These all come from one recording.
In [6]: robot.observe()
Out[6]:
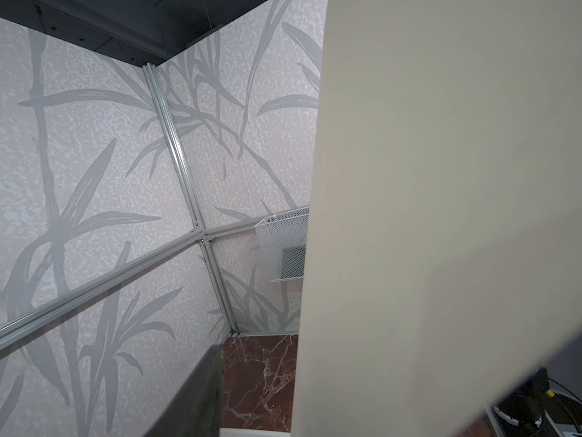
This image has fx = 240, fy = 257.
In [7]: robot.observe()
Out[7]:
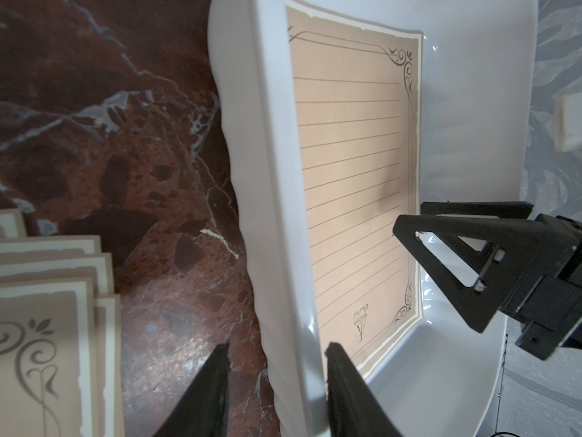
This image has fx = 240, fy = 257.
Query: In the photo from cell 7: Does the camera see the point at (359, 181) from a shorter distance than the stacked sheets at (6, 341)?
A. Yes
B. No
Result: B.
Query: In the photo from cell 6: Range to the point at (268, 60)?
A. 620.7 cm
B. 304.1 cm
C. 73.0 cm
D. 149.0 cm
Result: C.
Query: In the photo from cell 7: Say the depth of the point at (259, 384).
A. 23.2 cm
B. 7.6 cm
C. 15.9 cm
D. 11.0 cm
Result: C.
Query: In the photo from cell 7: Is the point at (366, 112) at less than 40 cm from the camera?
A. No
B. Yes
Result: B.
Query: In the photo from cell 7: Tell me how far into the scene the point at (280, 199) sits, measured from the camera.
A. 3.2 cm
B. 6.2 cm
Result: B.
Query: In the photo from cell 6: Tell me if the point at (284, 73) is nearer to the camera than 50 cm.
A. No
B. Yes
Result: A.
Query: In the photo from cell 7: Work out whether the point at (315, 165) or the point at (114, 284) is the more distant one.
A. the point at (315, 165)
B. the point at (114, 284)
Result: A.
